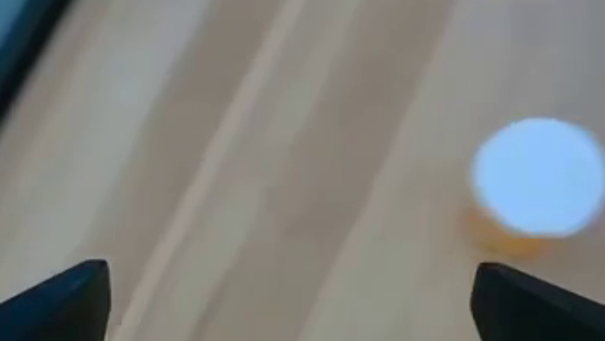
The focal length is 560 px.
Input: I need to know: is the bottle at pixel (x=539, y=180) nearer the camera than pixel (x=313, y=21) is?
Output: Yes
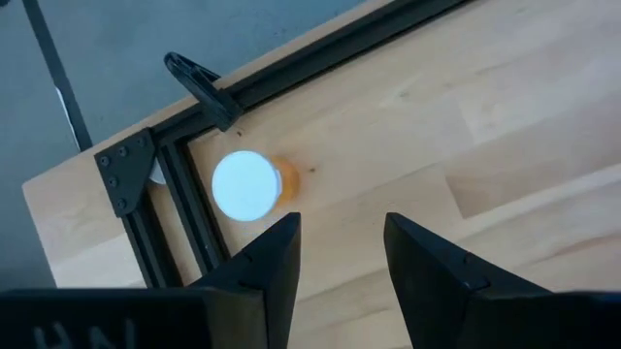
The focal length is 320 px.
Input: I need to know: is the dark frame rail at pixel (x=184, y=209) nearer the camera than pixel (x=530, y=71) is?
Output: No
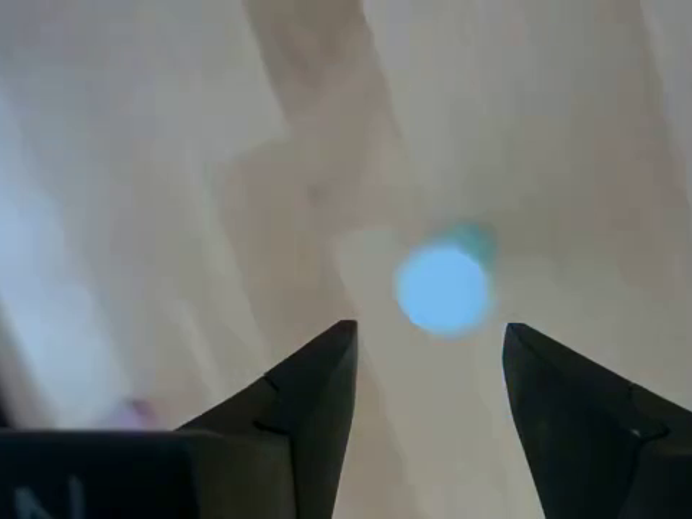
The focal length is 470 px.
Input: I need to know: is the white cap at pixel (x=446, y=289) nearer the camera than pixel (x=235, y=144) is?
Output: Yes
